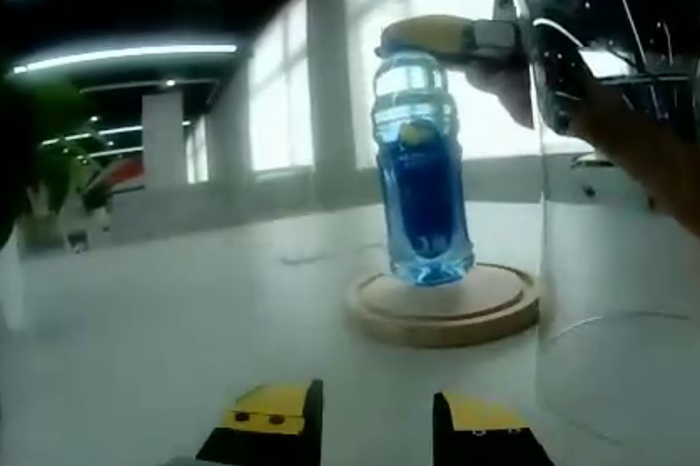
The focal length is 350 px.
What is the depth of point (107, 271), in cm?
55.3
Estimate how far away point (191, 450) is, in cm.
13.0
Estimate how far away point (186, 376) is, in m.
0.201
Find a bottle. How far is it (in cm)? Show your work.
Location: (413, 112)
Edge pixels: (380, 173), (460, 163)
Apparent size = √((460 − 380)² + (173 − 163)²) = 81 px
True size ≈ 6.1 cm
Depth = focal length × true size ÷ apparent size = 350 × 6.1 ÷ 81 = 26.4 cm
